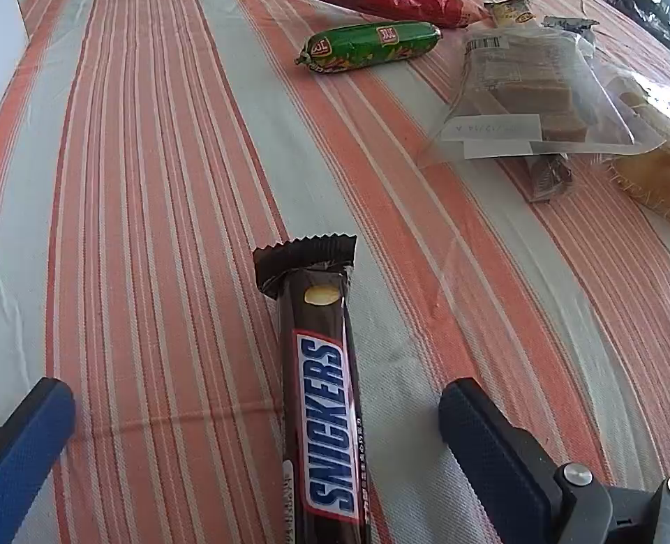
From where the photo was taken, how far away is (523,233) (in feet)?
0.537

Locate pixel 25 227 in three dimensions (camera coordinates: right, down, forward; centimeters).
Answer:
(-11.5, -1.7, 13.0)

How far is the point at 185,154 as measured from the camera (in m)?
0.162

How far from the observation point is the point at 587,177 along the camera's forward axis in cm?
19.6

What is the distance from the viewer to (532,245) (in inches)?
6.34

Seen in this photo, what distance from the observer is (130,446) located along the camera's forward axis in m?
0.098

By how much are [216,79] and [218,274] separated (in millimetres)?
120

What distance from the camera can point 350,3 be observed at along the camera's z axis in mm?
235

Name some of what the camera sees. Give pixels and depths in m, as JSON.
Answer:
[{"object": "striped cloth", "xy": [144, 170], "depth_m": 0.154}]

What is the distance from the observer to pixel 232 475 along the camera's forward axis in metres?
0.099

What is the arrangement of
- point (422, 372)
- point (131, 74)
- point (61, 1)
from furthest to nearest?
point (61, 1) → point (131, 74) → point (422, 372)

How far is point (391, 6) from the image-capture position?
0.239 meters

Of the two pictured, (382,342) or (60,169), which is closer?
(382,342)

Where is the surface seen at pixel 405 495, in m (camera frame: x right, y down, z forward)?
(0.021, 0.059, 0.103)

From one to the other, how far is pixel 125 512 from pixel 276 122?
0.160 m

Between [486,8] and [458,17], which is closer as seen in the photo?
[458,17]

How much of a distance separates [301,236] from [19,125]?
0.156 meters

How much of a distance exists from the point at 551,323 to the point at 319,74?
163 mm
